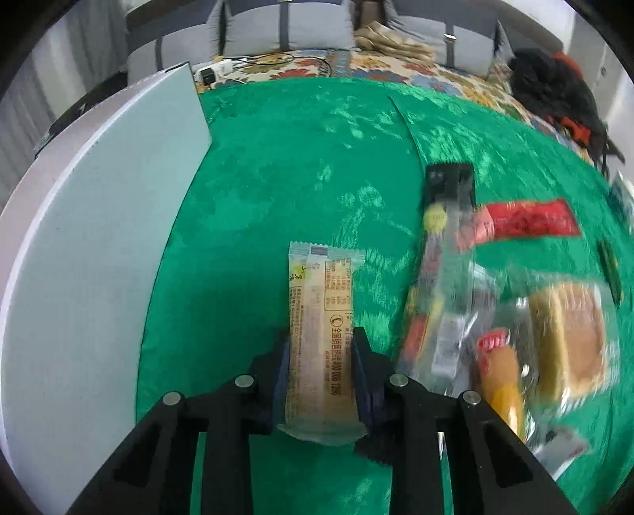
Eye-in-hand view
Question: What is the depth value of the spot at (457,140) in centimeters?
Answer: The camera is separated from the spot at (457,140) by 22.5 cm.

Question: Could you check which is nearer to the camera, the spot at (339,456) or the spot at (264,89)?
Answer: In this photo, of the spot at (339,456) and the spot at (264,89), the one closer to the camera is the spot at (339,456).

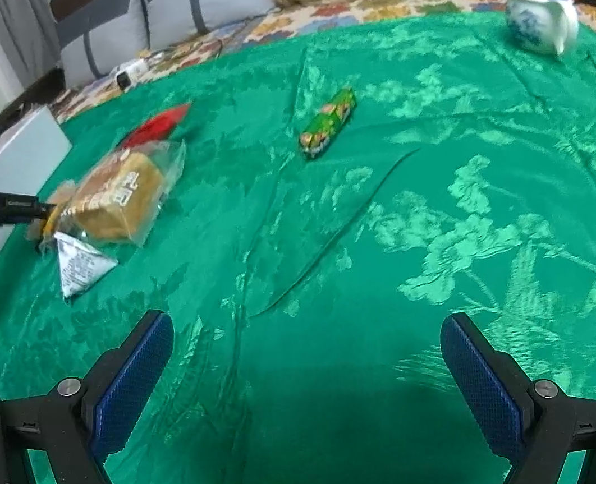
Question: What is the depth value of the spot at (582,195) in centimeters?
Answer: The camera is separated from the spot at (582,195) by 17.9 cm.

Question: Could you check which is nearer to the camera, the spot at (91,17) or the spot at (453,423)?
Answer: In this photo, of the spot at (91,17) and the spot at (453,423), the one closer to the camera is the spot at (453,423).

